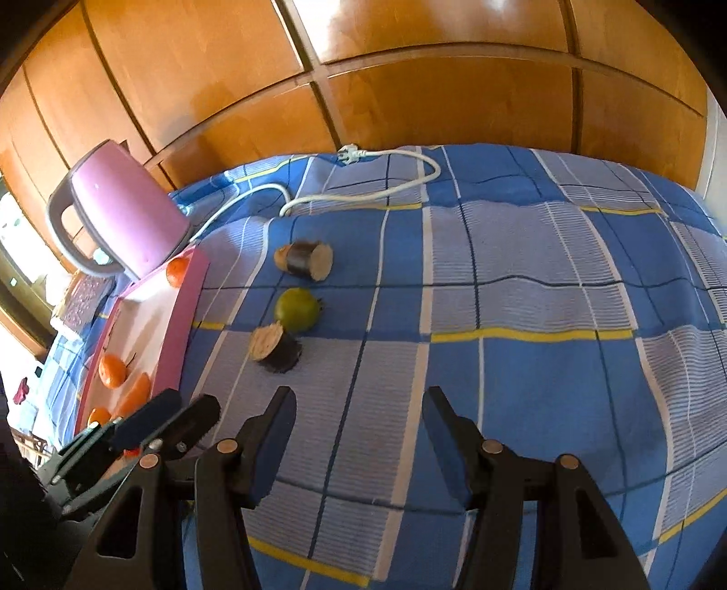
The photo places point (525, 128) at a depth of 28.6 centimeters.
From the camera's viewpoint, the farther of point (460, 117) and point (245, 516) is point (460, 117).
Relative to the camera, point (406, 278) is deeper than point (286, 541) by 9.7 centimeters.
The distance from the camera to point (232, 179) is 41.9 centimeters.
